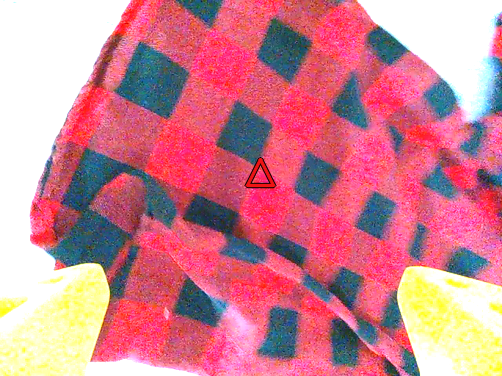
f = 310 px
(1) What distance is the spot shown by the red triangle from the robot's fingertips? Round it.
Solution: About 16cm.
